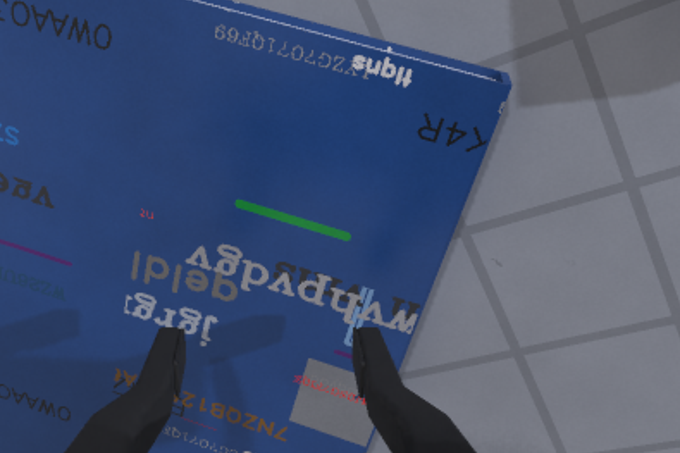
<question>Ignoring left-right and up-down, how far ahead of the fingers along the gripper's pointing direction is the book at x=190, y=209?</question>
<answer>Approx. 1.0 inches</answer>
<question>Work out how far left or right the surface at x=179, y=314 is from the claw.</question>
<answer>Left: 1.0 inches</answer>
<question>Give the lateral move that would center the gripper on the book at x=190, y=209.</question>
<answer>Left: 0.8 inches</answer>
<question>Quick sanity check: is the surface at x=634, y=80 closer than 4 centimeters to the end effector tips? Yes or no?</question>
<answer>No</answer>
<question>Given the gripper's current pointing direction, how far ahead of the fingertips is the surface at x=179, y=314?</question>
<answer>Approx. 1.2 inches</answer>
